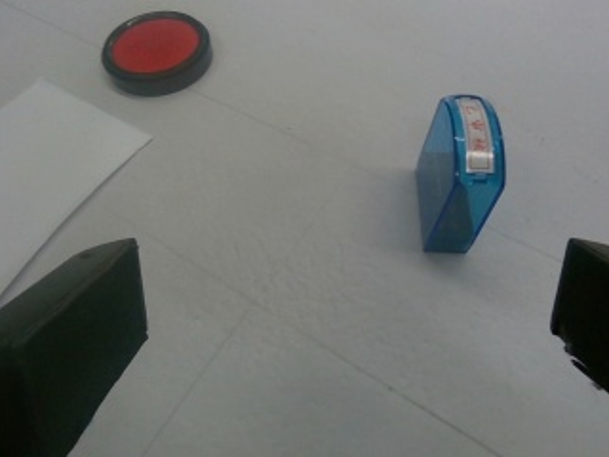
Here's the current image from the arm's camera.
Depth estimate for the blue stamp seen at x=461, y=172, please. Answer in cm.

It's about 15.3 cm away.

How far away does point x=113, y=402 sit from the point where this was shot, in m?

Somewhere near 0.171 m.

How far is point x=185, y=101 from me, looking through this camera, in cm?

Close to 25.5 cm.

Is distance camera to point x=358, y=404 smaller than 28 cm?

yes

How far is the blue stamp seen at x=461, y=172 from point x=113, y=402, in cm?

16.7 cm or so.

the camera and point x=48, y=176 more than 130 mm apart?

yes

